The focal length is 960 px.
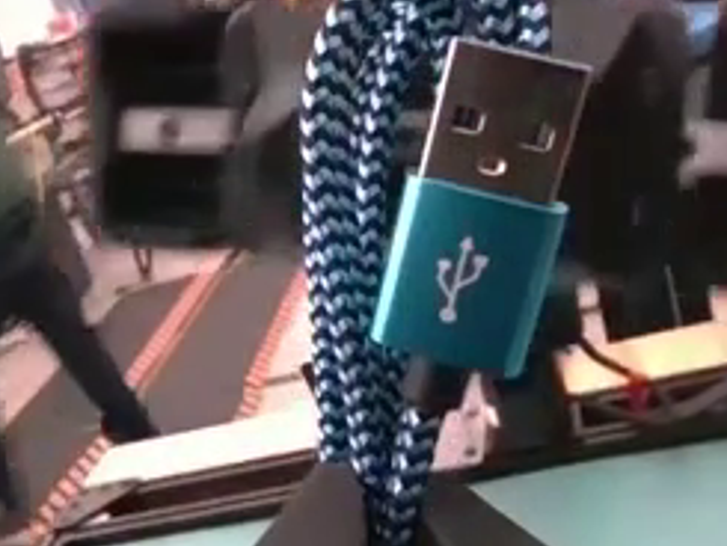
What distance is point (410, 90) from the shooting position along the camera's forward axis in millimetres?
100

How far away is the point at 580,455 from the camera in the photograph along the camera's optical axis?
2.114 ft

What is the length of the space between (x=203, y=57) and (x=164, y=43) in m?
0.011

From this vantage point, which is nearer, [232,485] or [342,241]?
[342,241]

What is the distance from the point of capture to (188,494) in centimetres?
74.4

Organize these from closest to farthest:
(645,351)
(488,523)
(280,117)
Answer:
(488,523) < (280,117) < (645,351)

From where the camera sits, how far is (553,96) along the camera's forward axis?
90mm

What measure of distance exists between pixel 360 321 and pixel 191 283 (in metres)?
4.102

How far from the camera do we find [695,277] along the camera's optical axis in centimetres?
21.3

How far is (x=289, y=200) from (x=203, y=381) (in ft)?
9.632

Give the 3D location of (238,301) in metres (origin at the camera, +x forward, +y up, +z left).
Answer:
(3.744, -0.114, 0.494)

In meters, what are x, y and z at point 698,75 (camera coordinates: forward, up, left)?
(0.203, 0.040, -0.068)

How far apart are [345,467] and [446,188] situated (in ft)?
0.102

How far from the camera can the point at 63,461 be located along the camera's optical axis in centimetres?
282.2

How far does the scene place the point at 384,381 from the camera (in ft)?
0.322

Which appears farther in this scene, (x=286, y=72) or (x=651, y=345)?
(x=651, y=345)

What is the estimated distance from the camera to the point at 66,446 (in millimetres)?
2936
